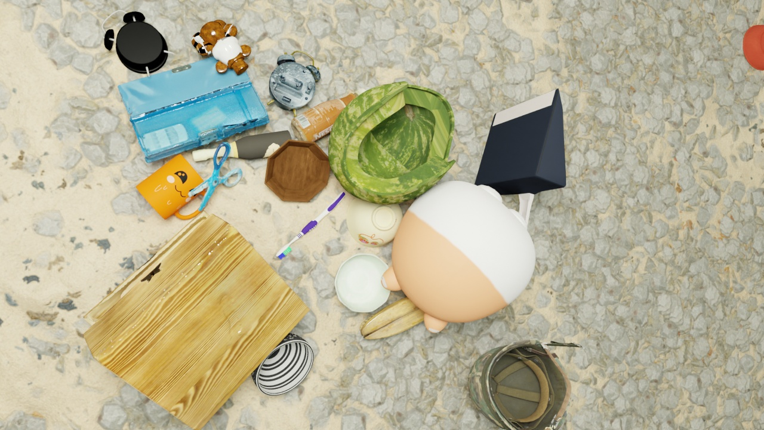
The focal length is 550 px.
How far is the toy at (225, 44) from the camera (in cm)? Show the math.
Edge pixels: (203, 25), (246, 69)
Actual span ~ 11.5 cm
Span in pixels = sqrt((246 - 203)**2 + (69 - 25)**2) = 62 px
Depth = focal length * actual span / span in pixels = 550 * 11.5 / 62 = 102.0 cm
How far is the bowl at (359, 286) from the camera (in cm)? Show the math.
Edge pixels: (362, 253), (362, 313)
Actual span ~ 11.8 cm
Span in pixels = 313 - 253 = 60 px
Depth = focal length * actual span / span in pixels = 550 * 11.8 / 60 = 108.2 cm
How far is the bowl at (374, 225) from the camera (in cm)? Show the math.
Edge pixels: (346, 216), (402, 216)
Actual span ~ 11.4 cm
Span in pixels = 402 - 346 = 56 px
Depth = focal length * actual span / span in pixels = 550 * 11.4 / 56 = 112.0 cm
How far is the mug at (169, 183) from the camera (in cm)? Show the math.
Edge pixels: (157, 169), (195, 216)
Actual span ~ 11.0 cm
Span in pixels = sqrt((195 - 157)**2 + (216 - 169)**2) = 60 px
Depth = focal length * actual span / span in pixels = 550 * 11.0 / 60 = 100.8 cm
